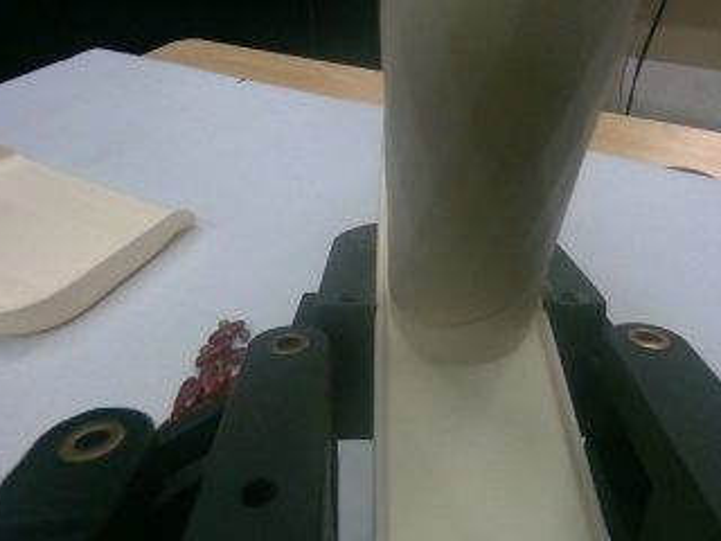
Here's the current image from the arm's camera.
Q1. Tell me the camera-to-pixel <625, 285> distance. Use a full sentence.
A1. The range from the camera to pixel <625, 285> is 21.1 centimeters.

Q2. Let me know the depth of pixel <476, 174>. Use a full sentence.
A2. Relative to the camera, pixel <476, 174> sits at a depth of 6.1 centimeters.

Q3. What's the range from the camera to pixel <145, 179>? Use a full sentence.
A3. From where the picture was taken, pixel <145, 179> is about 31.8 centimeters away.

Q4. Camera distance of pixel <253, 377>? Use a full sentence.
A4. The distance between the lens and pixel <253, 377> is 7.0 centimeters.

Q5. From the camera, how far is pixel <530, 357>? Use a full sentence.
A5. Pixel <530, 357> lies at roughly 7.9 centimeters from the camera.

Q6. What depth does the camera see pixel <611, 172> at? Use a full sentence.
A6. Looking through the camera, pixel <611, 172> is about 27.6 centimeters away.

